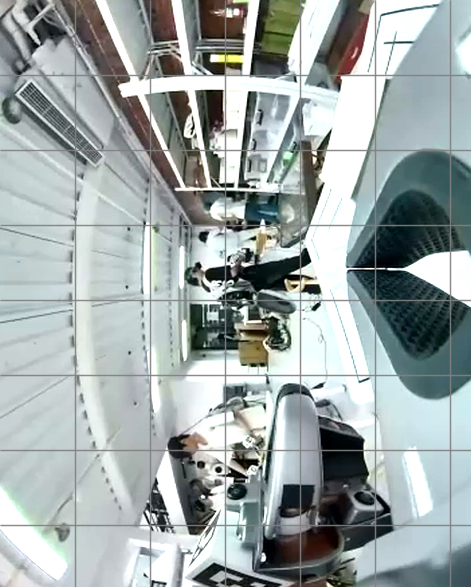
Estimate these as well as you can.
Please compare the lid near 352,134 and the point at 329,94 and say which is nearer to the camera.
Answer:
lid near 352,134
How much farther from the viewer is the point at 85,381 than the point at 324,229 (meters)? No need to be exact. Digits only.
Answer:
1.5
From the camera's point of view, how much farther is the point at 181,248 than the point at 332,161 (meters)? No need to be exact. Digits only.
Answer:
4.9
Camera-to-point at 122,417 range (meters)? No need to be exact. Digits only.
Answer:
3.0
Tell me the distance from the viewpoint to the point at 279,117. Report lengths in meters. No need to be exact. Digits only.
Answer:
1.4
